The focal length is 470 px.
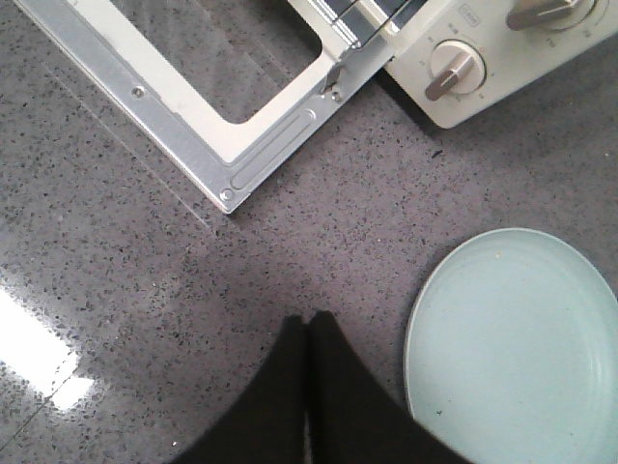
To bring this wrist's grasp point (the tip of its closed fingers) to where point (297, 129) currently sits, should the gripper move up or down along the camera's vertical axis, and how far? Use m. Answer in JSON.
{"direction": "up", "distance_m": 0.090}

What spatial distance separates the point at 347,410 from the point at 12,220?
0.260 metres

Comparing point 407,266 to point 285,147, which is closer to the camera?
point 285,147

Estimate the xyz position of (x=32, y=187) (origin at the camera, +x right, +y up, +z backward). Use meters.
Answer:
(-0.160, 0.020, -0.272)

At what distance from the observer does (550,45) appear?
24.5cm

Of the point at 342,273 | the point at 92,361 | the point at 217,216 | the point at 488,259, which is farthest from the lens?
the point at 488,259

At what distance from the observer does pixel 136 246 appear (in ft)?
0.938

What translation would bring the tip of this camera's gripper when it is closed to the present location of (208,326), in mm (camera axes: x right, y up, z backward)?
(-65, -32, -175)

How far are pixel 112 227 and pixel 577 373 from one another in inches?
14.18

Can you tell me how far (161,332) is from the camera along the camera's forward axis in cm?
28.3

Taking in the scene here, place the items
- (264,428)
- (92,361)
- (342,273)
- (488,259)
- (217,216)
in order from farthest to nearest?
(488,259) > (342,273) > (217,216) > (92,361) > (264,428)

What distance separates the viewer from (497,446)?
342 mm

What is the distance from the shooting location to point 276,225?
12.58 inches

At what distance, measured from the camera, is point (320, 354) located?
0.302ft

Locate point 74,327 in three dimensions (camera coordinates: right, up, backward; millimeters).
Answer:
(-133, -59, -267)

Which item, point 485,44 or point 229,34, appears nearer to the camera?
point 485,44

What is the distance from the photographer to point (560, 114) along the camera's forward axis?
0.431 metres

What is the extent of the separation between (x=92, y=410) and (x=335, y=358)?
22.6 cm

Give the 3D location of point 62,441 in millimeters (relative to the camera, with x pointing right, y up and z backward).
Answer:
(-134, -117, -255)

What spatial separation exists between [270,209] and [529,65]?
17.6 centimetres

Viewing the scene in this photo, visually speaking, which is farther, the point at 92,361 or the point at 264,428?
the point at 92,361

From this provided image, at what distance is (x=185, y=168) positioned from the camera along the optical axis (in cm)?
27.1

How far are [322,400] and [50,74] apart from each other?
0.285m

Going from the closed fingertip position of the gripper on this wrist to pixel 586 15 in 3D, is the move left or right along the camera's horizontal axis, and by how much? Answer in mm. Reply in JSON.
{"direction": "right", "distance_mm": 129}

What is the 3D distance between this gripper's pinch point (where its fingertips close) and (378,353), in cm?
22.1

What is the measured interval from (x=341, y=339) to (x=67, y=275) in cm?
22.5

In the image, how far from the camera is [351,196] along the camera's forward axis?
1.123ft
